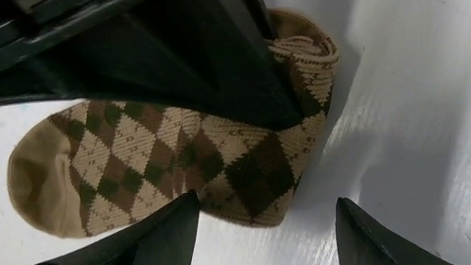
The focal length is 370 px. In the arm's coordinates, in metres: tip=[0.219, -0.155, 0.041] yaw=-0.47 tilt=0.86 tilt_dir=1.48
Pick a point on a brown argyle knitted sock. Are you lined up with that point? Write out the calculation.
Brown argyle knitted sock: at (100, 165)
Spot straight below the gripper: (277, 199)
Offset right in the picture ≈ -0.113 m
Offset up in the picture ≈ 0.008 m
Picture right, in the arm's axes = (cos(yaw), sin(yaw)) = (cos(-0.47), sin(-0.47)) = (0.892, -0.453)
Picture up, in the arm's axes = (-sin(yaw), cos(yaw)) = (0.453, 0.892)
Move = offset right × picture right + offset up × picture up = -0.113 × (0.892, -0.453) + 0.008 × (0.453, 0.892) = (-0.097, 0.058) m
Goal = tip + move = (0.219, -0.155) + (-0.097, 0.058) = (0.122, -0.097) m
Distance to move = √((-0.097)² + 0.058²) = 0.113 m
Lined up (within 0.02 m)? 0.113 ≥ 0.02, so no
